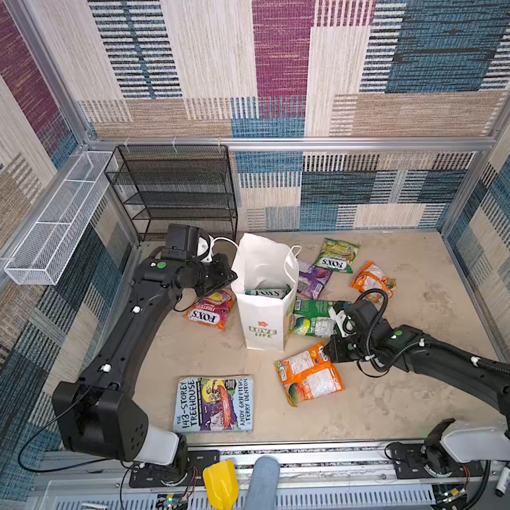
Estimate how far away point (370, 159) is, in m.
1.061
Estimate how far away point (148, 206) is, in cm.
113.7
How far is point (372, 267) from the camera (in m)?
1.099
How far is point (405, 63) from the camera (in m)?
0.826
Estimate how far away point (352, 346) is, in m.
0.740
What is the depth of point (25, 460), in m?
0.711
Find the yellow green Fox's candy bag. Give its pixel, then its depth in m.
(335, 255), 1.124 m
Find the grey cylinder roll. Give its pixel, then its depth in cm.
(262, 489), 68.9 cm
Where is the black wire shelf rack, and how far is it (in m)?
(160, 186), 1.105 m
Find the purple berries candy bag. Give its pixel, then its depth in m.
(313, 279), 1.069 m
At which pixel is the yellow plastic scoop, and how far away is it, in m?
(222, 487), 0.715 m
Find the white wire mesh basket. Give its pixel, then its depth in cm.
(45, 254), 71.8 cm
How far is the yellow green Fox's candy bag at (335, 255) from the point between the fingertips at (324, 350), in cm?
37.8
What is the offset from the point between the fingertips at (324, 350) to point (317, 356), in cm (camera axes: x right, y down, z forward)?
-1.7, 1.8, 0.2
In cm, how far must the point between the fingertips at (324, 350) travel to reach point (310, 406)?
14.6
